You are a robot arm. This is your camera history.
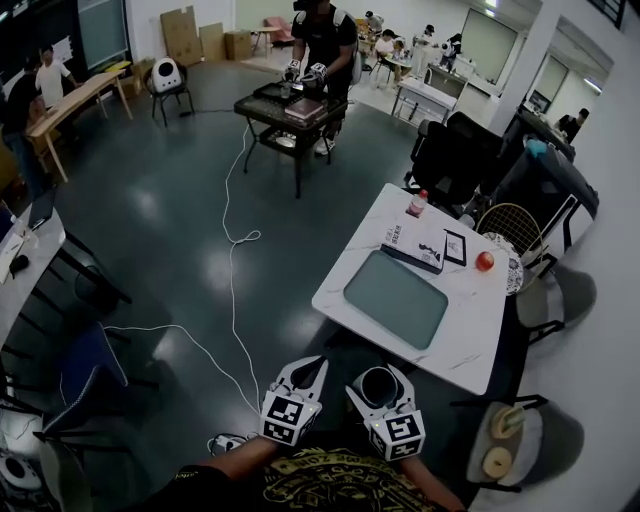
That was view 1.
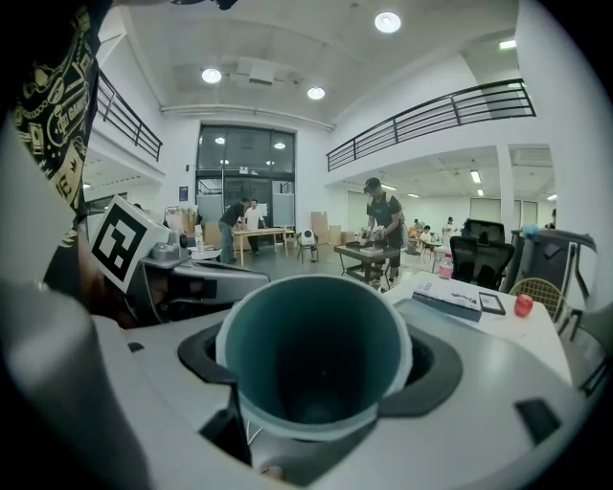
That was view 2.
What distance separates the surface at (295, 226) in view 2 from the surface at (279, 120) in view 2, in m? 4.06
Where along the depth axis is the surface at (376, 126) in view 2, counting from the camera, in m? 3.08
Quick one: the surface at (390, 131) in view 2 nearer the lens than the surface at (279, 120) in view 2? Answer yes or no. Yes
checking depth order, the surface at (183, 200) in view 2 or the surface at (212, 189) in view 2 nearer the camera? surface at (183, 200) in view 2
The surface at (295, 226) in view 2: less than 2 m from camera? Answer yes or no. No
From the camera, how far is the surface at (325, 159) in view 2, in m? 5.33
